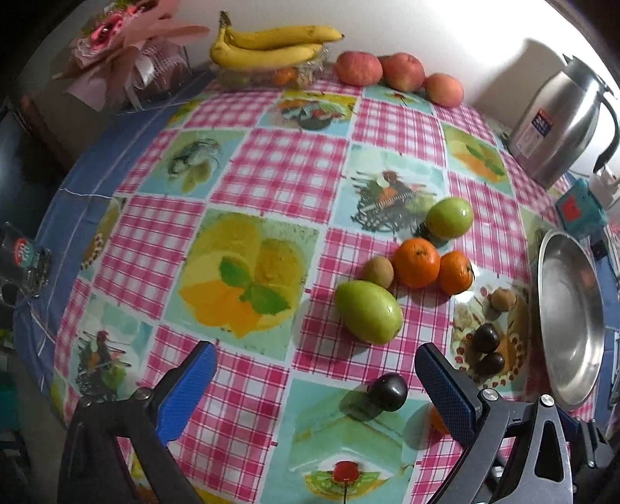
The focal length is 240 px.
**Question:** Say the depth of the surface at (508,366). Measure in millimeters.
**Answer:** 165mm

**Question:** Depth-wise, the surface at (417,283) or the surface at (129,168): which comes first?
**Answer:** The surface at (417,283)

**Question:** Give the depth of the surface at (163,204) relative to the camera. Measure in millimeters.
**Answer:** 219mm

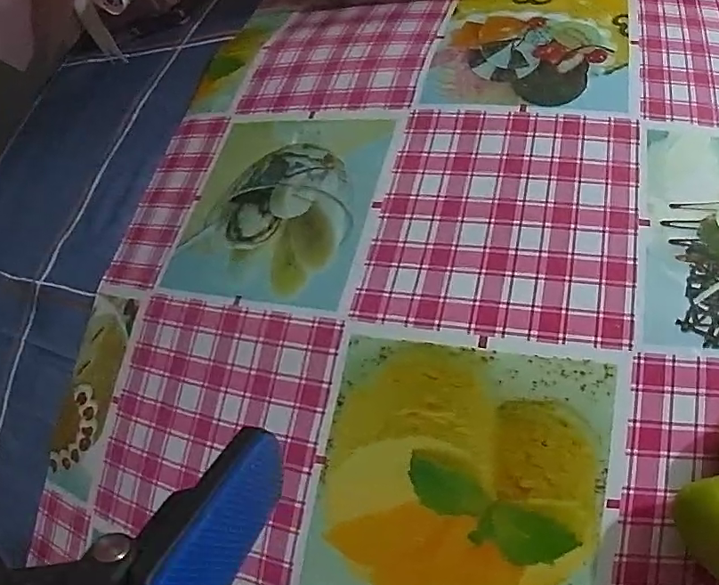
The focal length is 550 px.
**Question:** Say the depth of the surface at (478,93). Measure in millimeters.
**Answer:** 281mm

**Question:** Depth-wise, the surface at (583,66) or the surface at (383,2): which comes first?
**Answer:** The surface at (583,66)

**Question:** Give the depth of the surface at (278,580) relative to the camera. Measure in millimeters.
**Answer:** 207mm

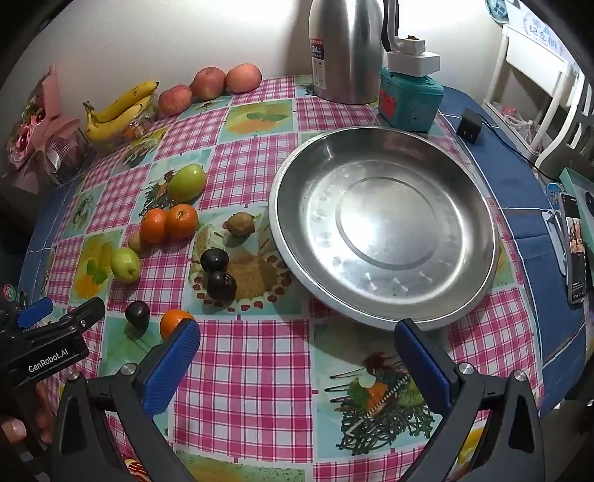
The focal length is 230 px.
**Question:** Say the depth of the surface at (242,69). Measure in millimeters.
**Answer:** 334mm

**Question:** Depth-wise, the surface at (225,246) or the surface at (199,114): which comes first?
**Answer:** The surface at (225,246)

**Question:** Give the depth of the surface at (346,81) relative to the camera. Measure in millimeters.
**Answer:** 287mm

